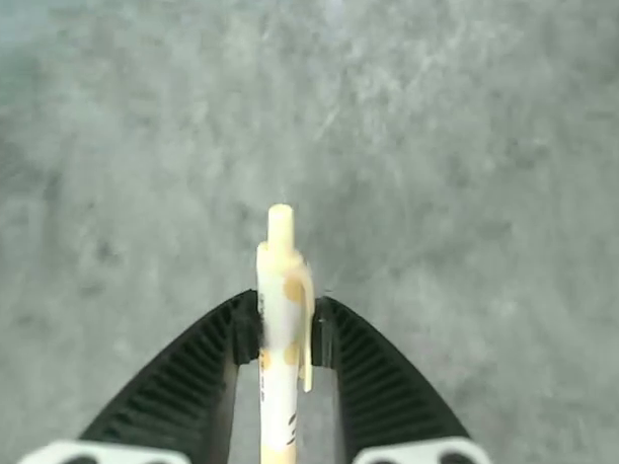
Looking at this photo, what's the depth of point (611, 350)? No need to be exact.
=> Point (611, 350) sits about 7 in away.
How much distance lies between point (110, 167) and point (565, 262), point to point? No need to be exact.
=> roughly 6 in
How far away from the viewer does point (561, 10) sit? No need to be exact.
=> Approximately 5 in.
Compare the depth of point (102, 402) and point (565, 262); which is closer to the camera?
=> Point (565, 262) is in front.
I need the actual distance from point (561, 10) to point (227, 413), not the on-screen one. No need to be exact.
=> Best guess: 5 in.
Of the two, point (227, 413) and point (110, 167), which one is farther back?
=> Point (110, 167), I'd say.
